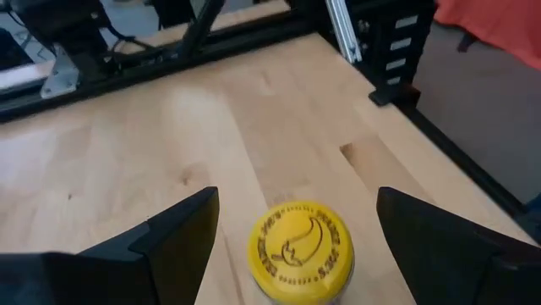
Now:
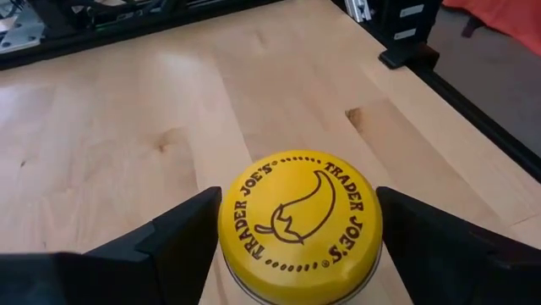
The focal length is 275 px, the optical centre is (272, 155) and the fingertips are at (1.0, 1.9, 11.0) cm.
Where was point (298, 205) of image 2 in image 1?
[298, 241]
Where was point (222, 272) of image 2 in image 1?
[241, 282]
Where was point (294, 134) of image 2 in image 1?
[297, 166]
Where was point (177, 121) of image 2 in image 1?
[197, 156]
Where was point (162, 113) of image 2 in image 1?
[184, 148]
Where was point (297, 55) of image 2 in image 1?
[298, 95]
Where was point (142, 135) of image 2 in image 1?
[168, 170]
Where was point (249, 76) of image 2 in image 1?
[258, 115]
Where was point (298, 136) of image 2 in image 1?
[301, 169]
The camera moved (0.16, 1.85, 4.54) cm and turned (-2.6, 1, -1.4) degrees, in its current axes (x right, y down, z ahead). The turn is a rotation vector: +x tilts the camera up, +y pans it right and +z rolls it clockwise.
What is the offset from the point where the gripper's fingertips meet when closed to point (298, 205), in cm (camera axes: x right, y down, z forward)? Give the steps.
In image 1: (298, 241)
Lens distortion: small
Corrected for the turn = (298, 241) rotated by (2.6, -1, 1.4) degrees = (291, 228)
Disparity in y = 228 - 205 = 23 px
Pixels from centre = 228 - 155 = 73 px
Depth = (focal length × move down - pixels from centre × move ahead) / disparity = (275 × 1.85 - 73 × 4.54) / 23 = (508.75 - 331.42) / 23 = 177.33 / 23 = 7.7 cm
Right of the camera = (x - centre x) × depth / focal length = (298 - 272) × 7.7 / 275 = 0.7 cm
Down from the camera = (y - centre y) × depth / focal length = (205 - 155) × 7.7 / 275 = 1.4 cm
Offset = (right, down, depth) - fingertips = (0.7, 1.4, 7.7) - (1.0, 1.9, 11.0) = (-0.3, -0.5, -3.3) cm
If I closed now, would that point be between the fingertips? maybe
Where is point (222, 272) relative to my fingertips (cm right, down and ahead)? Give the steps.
In image 1: (241, 282)
Lens distortion: small
Corrected for the turn = (241, 282) rotated by (2.6, -1, 1.4) degrees = (234, 267)
Disparity in x = 234 - 222 = 12 px
Pixels from centre = 234 - 272 = -38 px
Depth = (focal length × move right - pixels from centre × move ahead) / disparity = (275 × 0.16 - (-38) × 4.54) / 12 = (44 - (-172.52)) / 12 = 216.52 / 12 = 18.0 cm
Right of the camera = (x - centre x) × depth / focal length = (222 - 272) × 18.0 / 275 = -3.3 cm
Down from the camera = (y - centre y) × depth / focal length = (272 - 155) × 18.0 / 275 = 7.7 cm
Offset = (right, down, depth) - fingertips = (-3.3, 7.7, 18.0) - (1.0, 1.9, 11.0) = (-4.3, 5.8, 7.0) cm
If I closed now, would that point be between the fingertips? no
